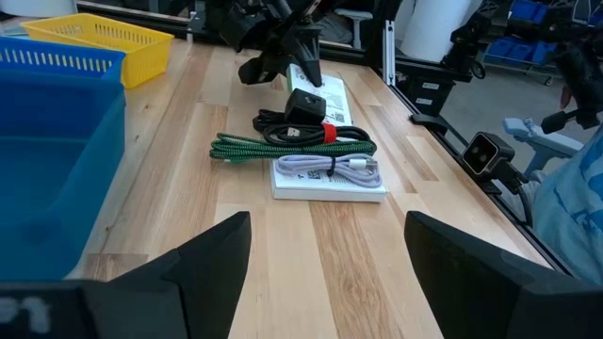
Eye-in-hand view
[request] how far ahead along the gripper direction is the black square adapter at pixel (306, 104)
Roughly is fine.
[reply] 11 inches
